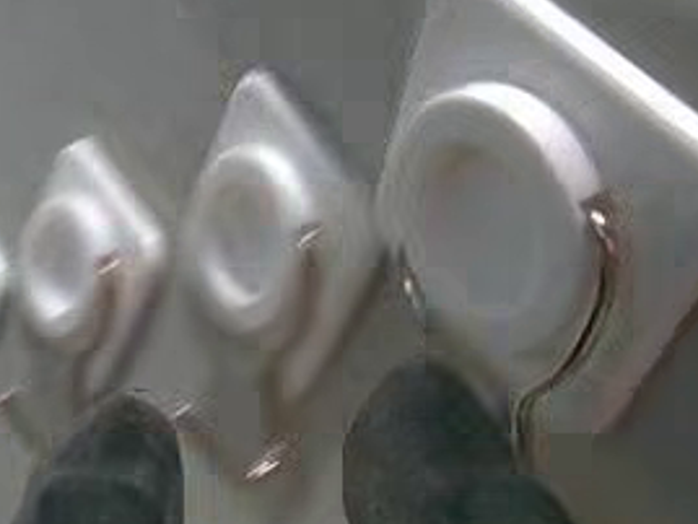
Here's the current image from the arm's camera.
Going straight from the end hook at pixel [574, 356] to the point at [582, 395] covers 0.5 centimetres.
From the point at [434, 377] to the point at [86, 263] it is 12.9 centimetres.
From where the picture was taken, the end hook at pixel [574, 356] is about 12.7 centimetres away.
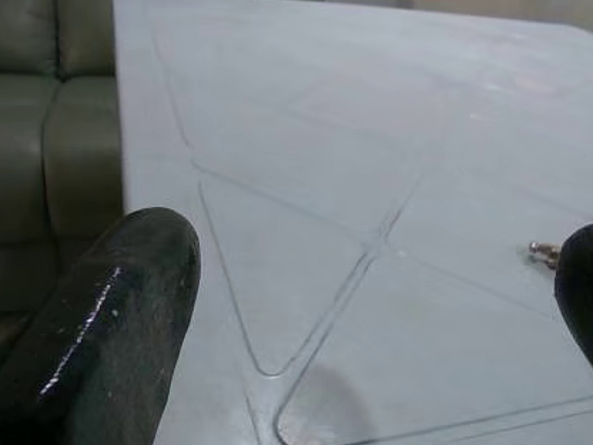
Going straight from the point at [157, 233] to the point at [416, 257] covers 16.5 centimetres.
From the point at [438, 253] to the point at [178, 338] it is 16.8 centimetres.
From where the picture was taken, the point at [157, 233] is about 9.2 centimetres away.
